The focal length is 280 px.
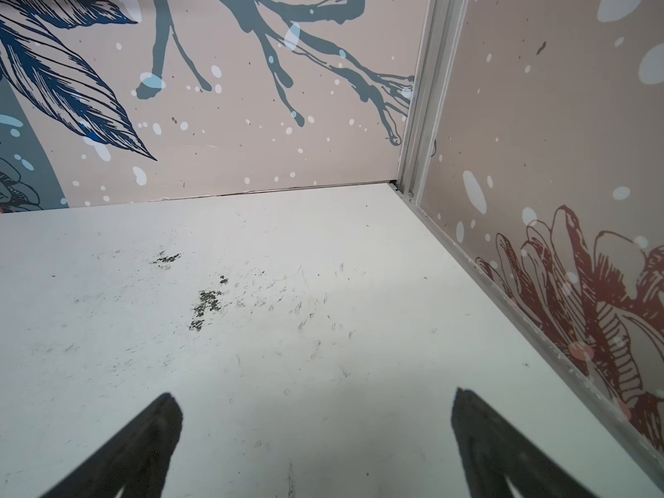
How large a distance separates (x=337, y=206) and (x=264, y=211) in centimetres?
10.8

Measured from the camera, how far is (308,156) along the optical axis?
0.477 meters

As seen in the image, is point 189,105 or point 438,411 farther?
point 189,105

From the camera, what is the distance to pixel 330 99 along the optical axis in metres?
0.437

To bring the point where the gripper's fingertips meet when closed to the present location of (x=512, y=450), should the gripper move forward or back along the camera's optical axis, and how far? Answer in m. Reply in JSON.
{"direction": "back", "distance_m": 0.024}

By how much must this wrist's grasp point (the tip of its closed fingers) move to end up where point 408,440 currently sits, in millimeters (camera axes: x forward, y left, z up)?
(97, -57, -70)

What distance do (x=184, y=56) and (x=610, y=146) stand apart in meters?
0.471

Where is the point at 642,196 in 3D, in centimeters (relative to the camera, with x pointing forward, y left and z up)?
(22.2, -23.2, 3.7)

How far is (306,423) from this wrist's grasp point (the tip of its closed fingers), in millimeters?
118

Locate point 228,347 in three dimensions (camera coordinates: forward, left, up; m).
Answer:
(0.234, 0.088, -0.078)

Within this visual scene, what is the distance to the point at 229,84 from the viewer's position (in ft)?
1.289

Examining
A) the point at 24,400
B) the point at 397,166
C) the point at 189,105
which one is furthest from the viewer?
the point at 397,166

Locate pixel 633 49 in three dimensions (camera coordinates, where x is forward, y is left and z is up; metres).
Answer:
(0.215, -0.220, 0.137)

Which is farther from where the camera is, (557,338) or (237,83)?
(237,83)

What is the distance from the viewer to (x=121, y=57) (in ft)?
1.136

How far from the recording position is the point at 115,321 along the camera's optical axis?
0.245m

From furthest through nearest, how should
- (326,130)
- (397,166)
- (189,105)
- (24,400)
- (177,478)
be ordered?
1. (397,166)
2. (326,130)
3. (189,105)
4. (24,400)
5. (177,478)

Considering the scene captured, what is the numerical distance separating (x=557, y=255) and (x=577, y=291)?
0.116ft

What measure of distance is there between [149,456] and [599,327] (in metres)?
0.346

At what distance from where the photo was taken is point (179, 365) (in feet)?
0.717

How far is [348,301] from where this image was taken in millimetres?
282

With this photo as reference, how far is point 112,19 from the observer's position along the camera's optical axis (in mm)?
325

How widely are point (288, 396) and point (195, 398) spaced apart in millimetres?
68

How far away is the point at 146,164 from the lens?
41.8cm

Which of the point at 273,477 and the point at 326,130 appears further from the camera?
the point at 326,130

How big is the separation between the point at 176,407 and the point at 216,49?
0.424 meters

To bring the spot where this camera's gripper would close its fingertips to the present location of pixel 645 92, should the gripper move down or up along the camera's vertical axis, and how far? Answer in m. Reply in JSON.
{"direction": "up", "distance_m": 0.155}
